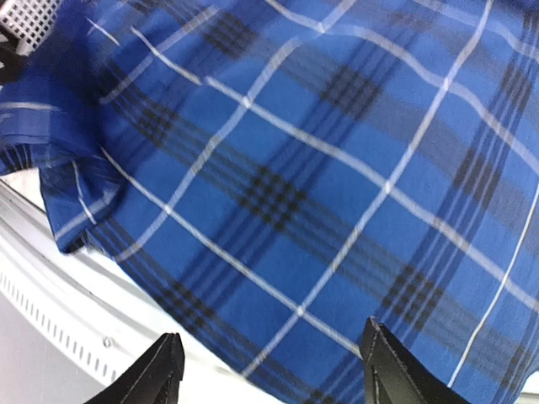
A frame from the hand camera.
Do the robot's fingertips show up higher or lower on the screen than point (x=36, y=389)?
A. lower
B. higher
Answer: B
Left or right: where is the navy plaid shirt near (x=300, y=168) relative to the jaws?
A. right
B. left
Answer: A
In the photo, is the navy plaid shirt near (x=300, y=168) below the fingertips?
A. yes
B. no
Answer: B
